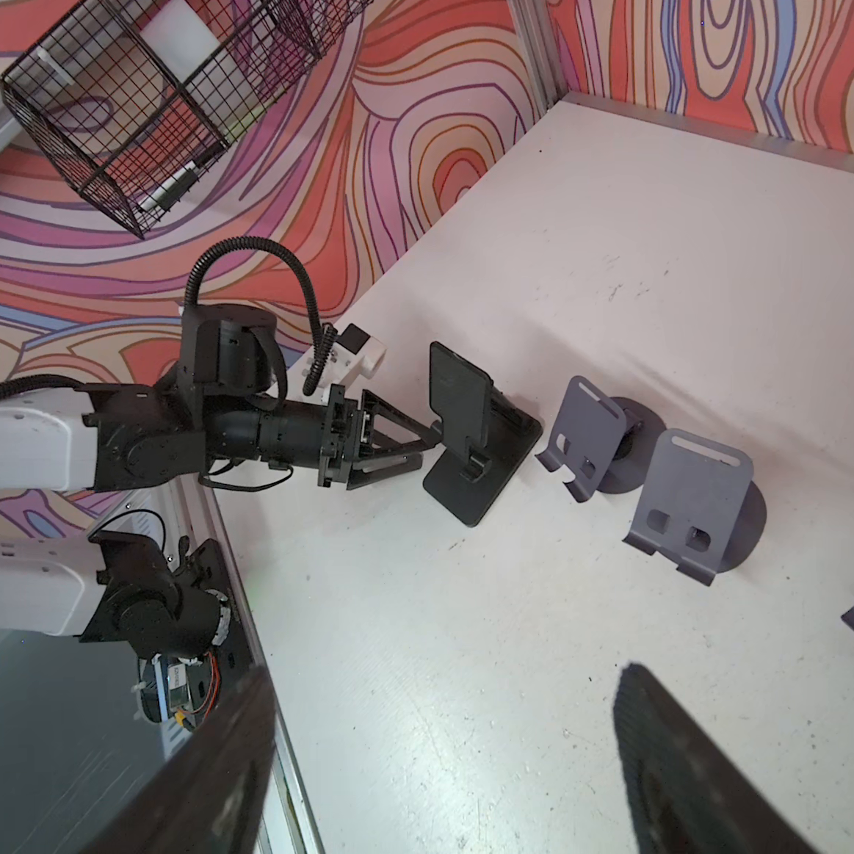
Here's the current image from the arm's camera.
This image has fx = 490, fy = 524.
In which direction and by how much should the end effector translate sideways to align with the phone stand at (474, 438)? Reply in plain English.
The off-center distance of the phone stand at (474, 438) from the gripper centerline is 1.8 cm to the right.
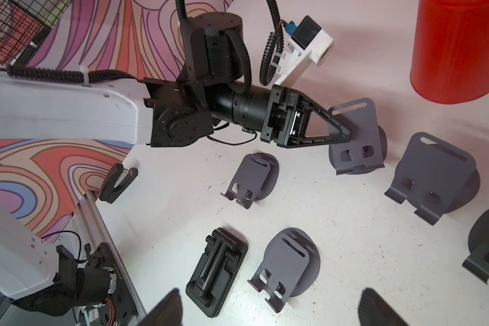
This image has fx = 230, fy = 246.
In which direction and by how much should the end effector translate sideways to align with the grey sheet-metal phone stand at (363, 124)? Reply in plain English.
The off-center distance of the grey sheet-metal phone stand at (363, 124) from the gripper centerline is 11.3 cm to the right.
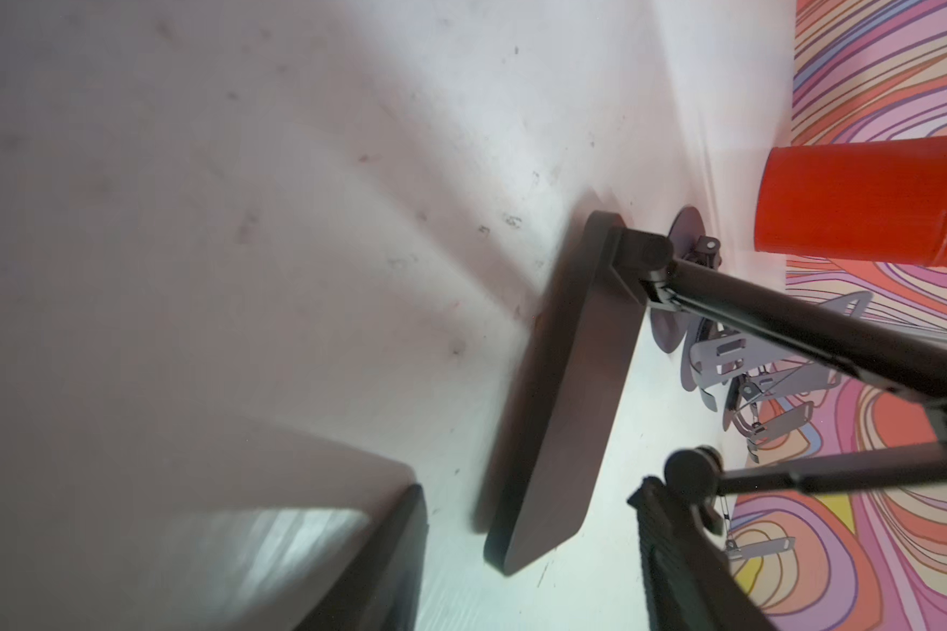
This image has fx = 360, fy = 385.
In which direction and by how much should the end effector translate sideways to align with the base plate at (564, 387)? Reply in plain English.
The off-center distance of the base plate at (564, 387) from the gripper centerline is 1.5 cm to the right.
